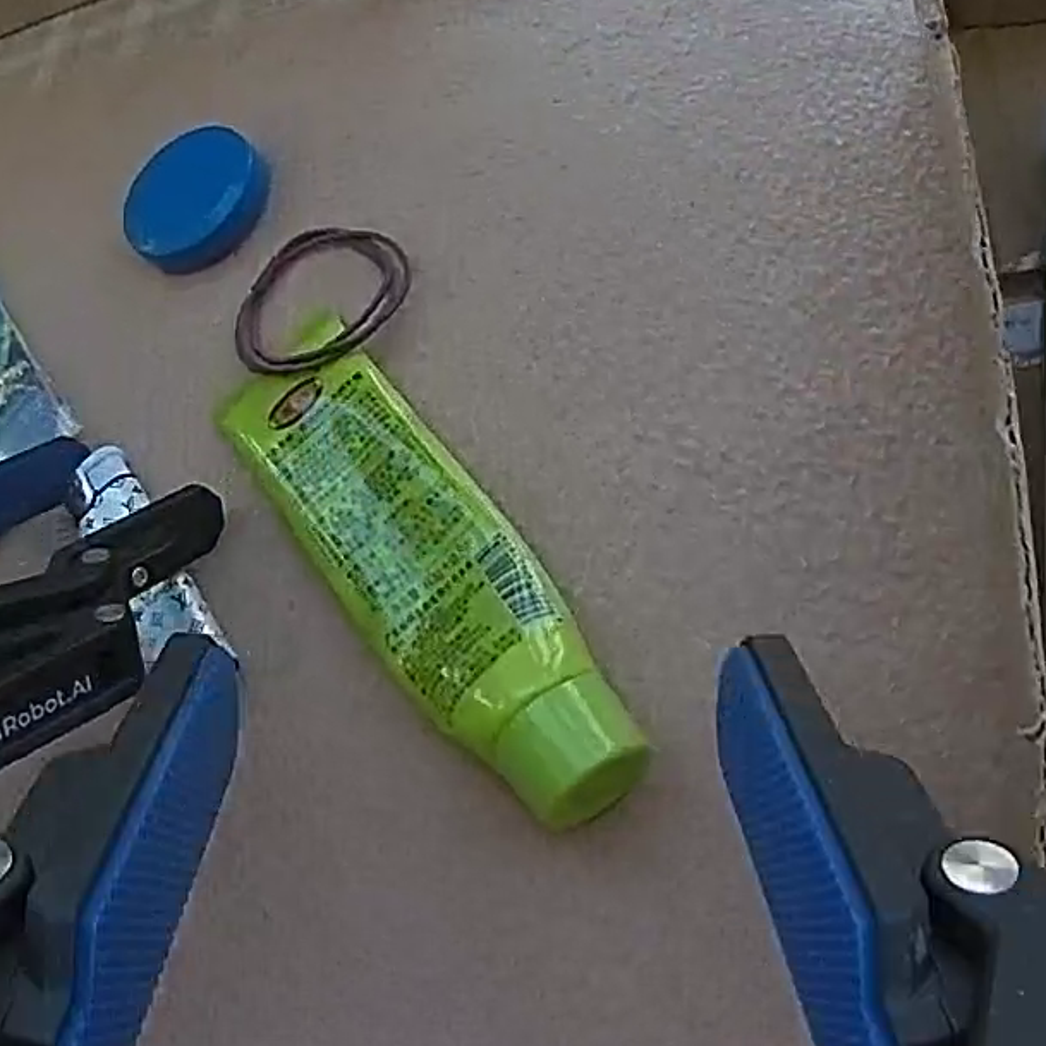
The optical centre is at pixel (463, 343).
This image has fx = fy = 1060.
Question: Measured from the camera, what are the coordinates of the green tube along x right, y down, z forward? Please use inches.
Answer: (-0.4, 1.6, 9.3)

